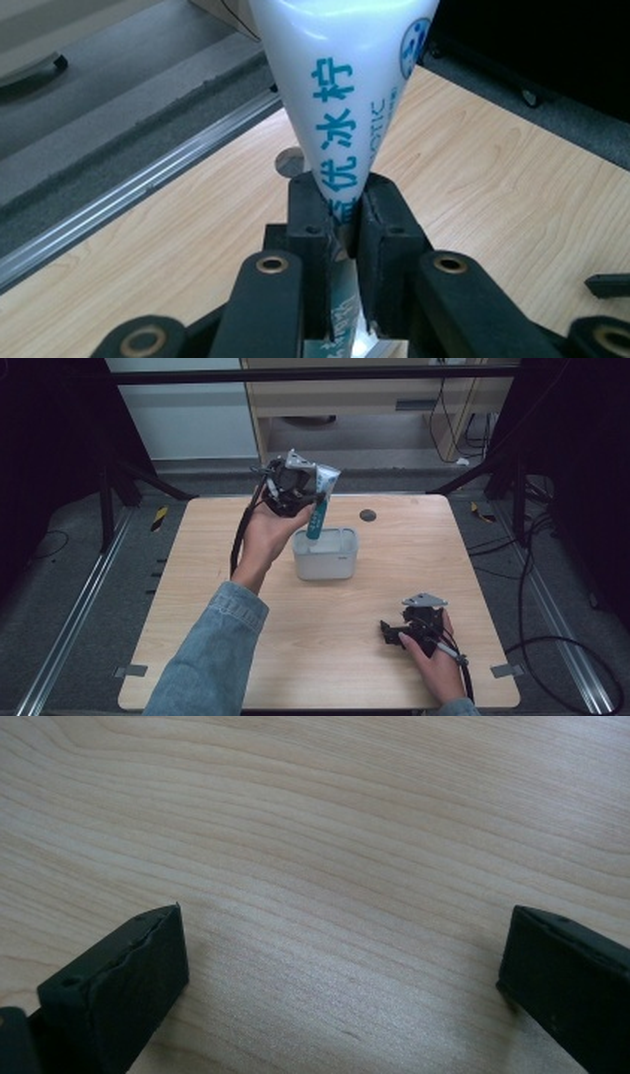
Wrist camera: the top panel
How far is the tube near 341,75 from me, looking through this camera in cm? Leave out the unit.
6.7
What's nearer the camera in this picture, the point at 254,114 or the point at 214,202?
point at 214,202
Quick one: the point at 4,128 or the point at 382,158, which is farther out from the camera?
point at 4,128
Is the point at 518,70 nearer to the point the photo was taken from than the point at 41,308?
No
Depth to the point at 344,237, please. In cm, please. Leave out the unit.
9.6
